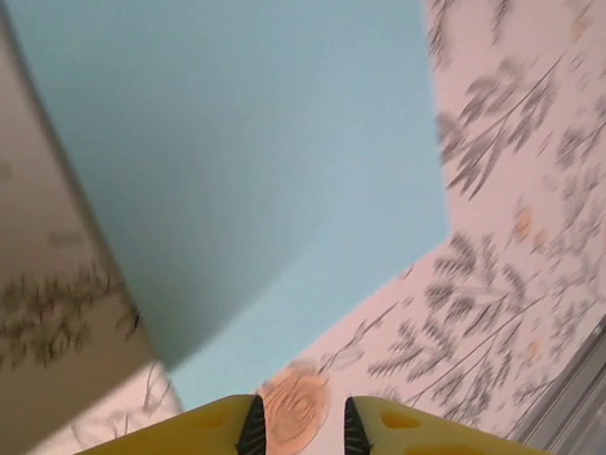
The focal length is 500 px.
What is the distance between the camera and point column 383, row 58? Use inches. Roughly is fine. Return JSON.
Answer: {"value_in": 5}
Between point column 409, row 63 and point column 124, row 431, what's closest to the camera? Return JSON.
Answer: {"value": "point column 124, row 431"}
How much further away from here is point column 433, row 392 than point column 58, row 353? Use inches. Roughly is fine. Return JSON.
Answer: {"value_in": 3}
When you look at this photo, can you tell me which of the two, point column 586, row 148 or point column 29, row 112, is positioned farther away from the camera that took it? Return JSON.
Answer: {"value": "point column 586, row 148"}
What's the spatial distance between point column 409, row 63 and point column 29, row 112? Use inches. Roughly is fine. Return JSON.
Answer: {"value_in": 4}
